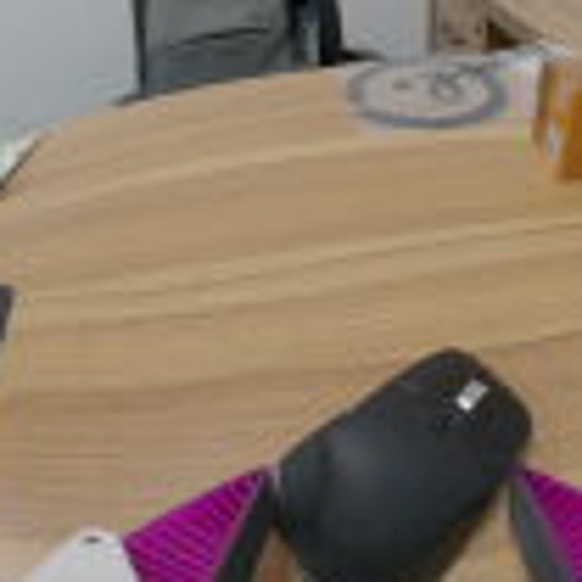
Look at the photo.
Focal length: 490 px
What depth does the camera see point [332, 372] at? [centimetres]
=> Roughly 24.0 cm from the viewpoint.
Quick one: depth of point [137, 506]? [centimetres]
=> About 20.7 cm.
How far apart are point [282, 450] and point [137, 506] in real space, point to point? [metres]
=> Just about 0.076 m.
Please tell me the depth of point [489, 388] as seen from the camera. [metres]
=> The depth is 0.181 m.
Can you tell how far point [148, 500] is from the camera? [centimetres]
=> It's roughly 20.8 cm from the lens.
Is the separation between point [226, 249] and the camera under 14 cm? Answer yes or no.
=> No
